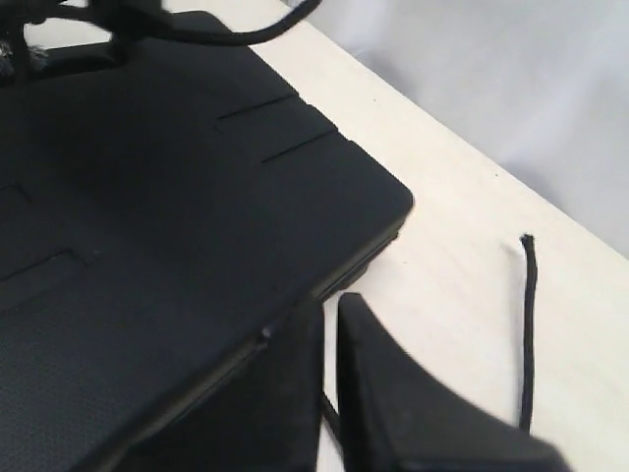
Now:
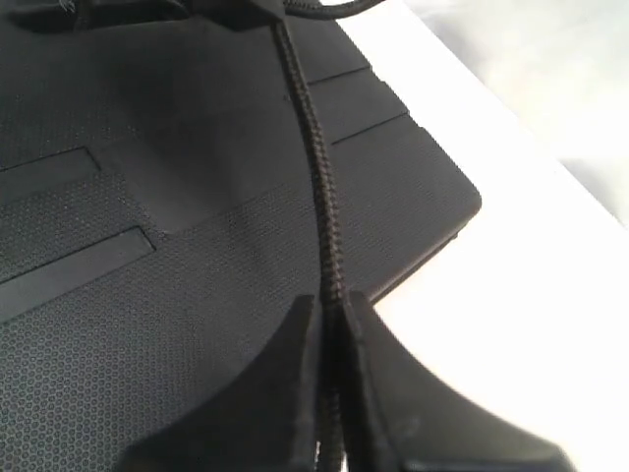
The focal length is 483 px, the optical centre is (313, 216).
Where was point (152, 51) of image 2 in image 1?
[81, 97]
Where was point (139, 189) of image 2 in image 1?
[69, 216]
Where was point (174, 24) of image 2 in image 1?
[102, 73]
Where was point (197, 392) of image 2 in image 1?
[134, 395]
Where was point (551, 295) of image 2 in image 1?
[506, 288]
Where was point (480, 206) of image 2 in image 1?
[413, 205]
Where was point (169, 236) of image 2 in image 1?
[101, 255]
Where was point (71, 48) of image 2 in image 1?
[1, 101]
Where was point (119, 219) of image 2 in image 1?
[50, 245]
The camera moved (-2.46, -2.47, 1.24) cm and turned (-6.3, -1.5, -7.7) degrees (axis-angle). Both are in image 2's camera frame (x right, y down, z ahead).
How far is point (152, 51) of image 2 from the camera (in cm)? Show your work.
In image 1: (81, 97)
Lens distortion: small
Corrected for the turn = (81, 97) rotated by (6.3, 1.5, 7.7) degrees = (110, 10)
Parallax in x = 110 − 152 = -42 px
Pixels from centre = 110 − 313 = -203 px
Depth = (focal length × move right − pixels from centre × move ahead) / parallax = (483 × (-2.46) − (-203) × 1.24) / (-42) = (-1188.18 − (-251.72)) / (-42) = -936.46 / (-42) = 22.3 cm
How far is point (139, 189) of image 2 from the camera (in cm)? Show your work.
In image 1: (69, 216)
Lens distortion: small
Corrected for the turn = (69, 216) rotated by (6.3, 1.5, 7.7) degrees = (88, 131)
Parallax in y = 131 − 189 = -58 px
Pixels from centre = 131 − 216 = -85 px
Depth = (focal length × move down − pixels from centre × move ahead) / parallax = (483 × (-2.47) − (-85) × 1.24) / (-58) = (-1193.01 − (-105.4)) / (-58) = -1087.61 / (-58) = 18.8 cm
